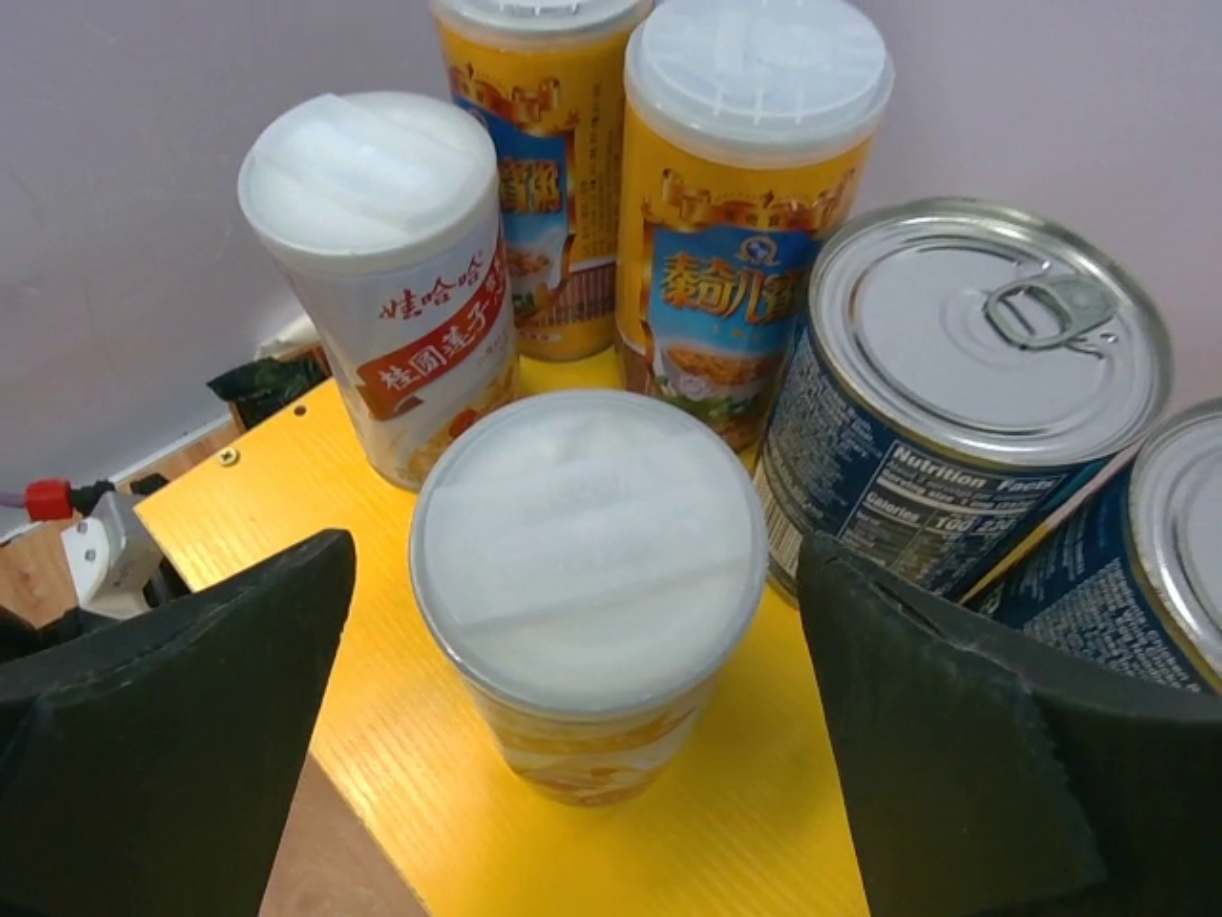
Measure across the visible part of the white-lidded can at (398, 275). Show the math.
True size: about 5.6 cm
Endpoints: (313, 319), (499, 225)
Size in pixels = sqrt((499 - 313)^2 + (319 - 225)^2) = 208 px
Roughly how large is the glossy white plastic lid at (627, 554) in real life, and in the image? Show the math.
True size: about 6.5 cm
Endpoints: (409, 554), (766, 554)
Size in pixels = 766 - 409 = 357 px
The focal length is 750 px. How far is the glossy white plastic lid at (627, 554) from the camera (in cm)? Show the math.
Depth = focal length * true size / size in pixels = 750 * 6.5 / 357 = 13.7 cm
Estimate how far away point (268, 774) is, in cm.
11.3
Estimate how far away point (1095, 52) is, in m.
0.38
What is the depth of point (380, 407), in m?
0.23
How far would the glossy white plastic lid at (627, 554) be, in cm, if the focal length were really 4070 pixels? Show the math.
Depth = focal length * true size / size in pixels = 4070 * 6.5 / 357 = 74.1 cm
